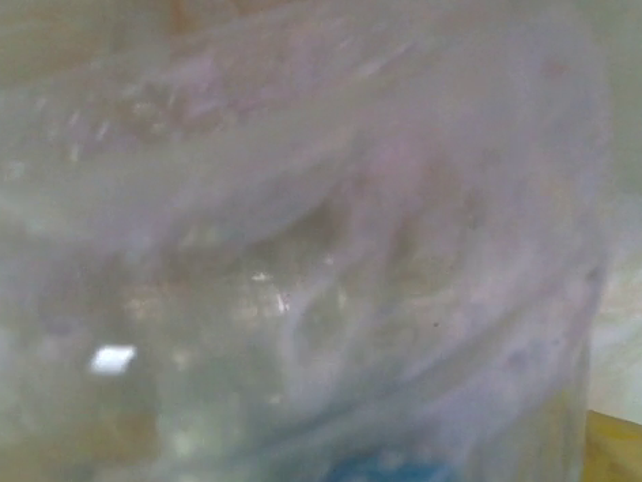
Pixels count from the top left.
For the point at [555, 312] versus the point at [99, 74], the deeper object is the point at [555, 312].
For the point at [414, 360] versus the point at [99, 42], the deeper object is the point at [414, 360].
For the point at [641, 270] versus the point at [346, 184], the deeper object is the point at [641, 270].
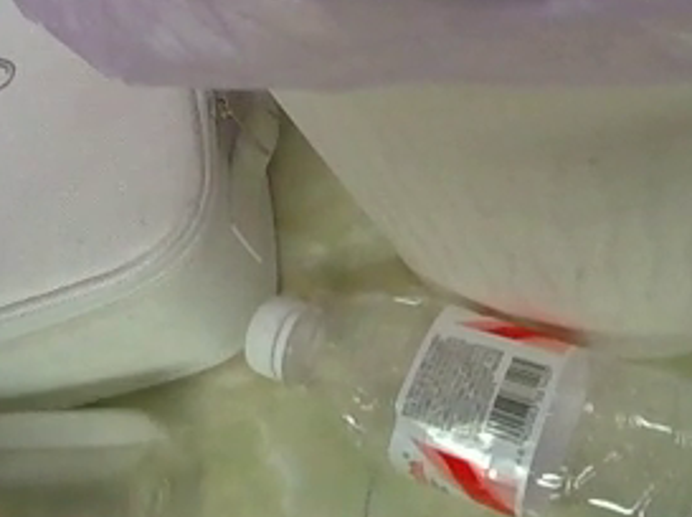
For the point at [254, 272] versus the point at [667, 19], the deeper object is the point at [254, 272].
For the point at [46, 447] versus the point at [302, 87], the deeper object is the point at [46, 447].
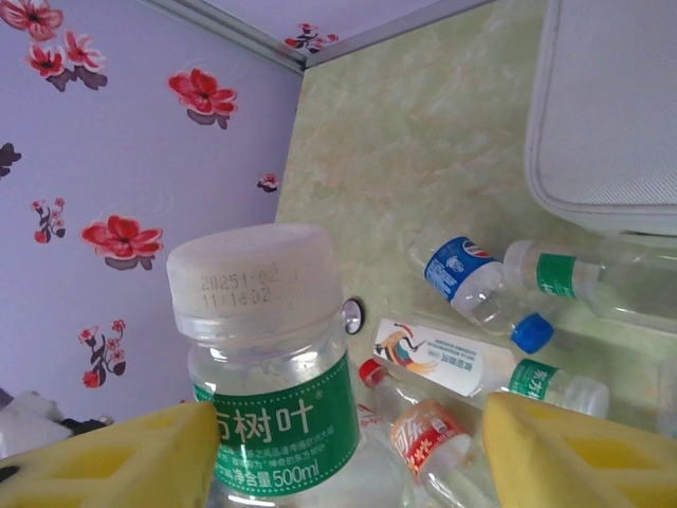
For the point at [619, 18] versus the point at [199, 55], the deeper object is the point at [199, 55].
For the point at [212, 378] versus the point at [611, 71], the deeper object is the point at [611, 71].
